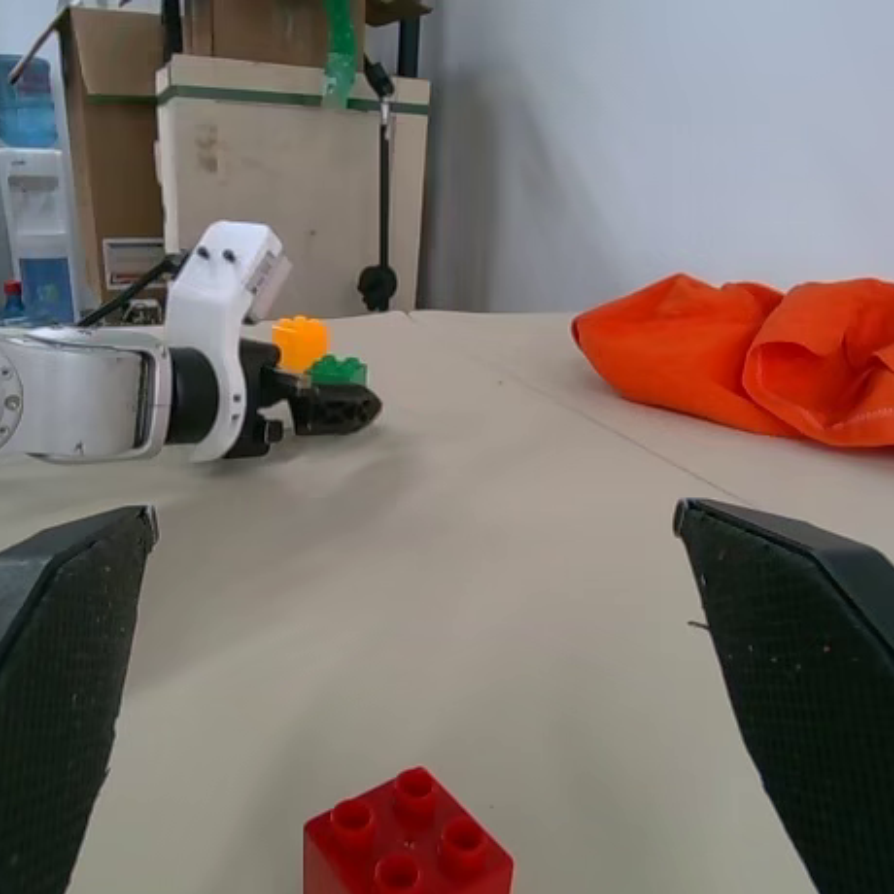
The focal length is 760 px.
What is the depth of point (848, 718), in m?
0.07
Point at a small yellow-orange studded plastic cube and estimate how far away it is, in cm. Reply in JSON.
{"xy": [304, 339], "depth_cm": 56.7}
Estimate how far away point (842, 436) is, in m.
0.48
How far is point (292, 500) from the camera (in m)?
0.39
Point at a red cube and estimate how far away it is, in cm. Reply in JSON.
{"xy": [399, 859], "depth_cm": 14.5}
